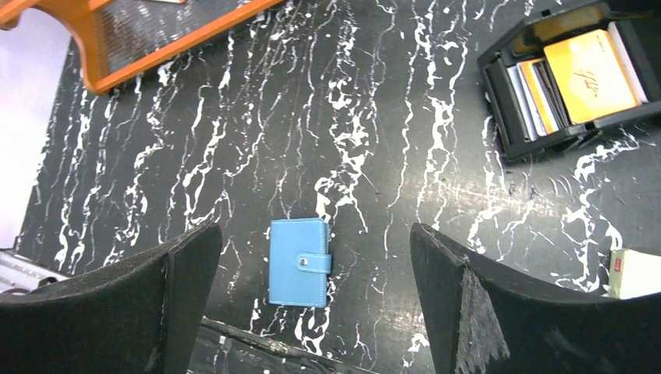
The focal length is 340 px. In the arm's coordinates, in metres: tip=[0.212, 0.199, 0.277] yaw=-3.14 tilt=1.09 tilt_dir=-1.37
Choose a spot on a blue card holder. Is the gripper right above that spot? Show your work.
Blue card holder: pixel (299, 257)
Where the gripper would land: (401, 243)
Gap right in the picture: about -0.120 m
Gap up in the picture: about -0.015 m
Picture right, in the arm's axes = (cos(yaw), sin(yaw)) = (cos(-3.14), sin(-3.14)) = (-1.000, -0.002)
Picture up, in the arm's axes = (-sin(yaw), cos(yaw)) = (0.002, -1.000)
Move = gap right * picture right + gap up * picture up = -0.120 * (-1.000, -0.002) + (-0.015) * (0.002, -1.000) = (0.120, 0.015) m
Target = tip + move = (0.212, 0.199) + (0.120, 0.015) = (0.332, 0.214) m
Length of the move = sqrt(0.120^2 + 0.015^2) = 0.121 m
Lined up (within 0.02 m)? 0.121 >= 0.02, so no
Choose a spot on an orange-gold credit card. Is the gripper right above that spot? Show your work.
Orange-gold credit card: pixel (586, 68)
Where the gripper would land: (401, 243)
Gap right in the picture: about 0.192 m
Gap up in the picture: about 0.167 m
Picture right, in the arm's axes = (cos(yaw), sin(yaw)) = (cos(-3.14), sin(-3.14)) = (-1.000, -0.002)
Picture up, in the arm's axes = (-sin(yaw), cos(yaw)) = (0.002, -1.000)
Move = gap right * picture right + gap up * picture up = 0.192 * (-1.000, -0.002) + 0.167 * (0.002, -1.000) = (-0.192, -0.167) m
Target = tip + move = (0.212, 0.199) + (-0.192, -0.167) = (0.020, 0.032) m
Length of the move = sqrt((-0.192)^2 + (-0.167)^2) = 0.254 m
Lined up (within 0.02 m)? 0.254 >= 0.02, so no
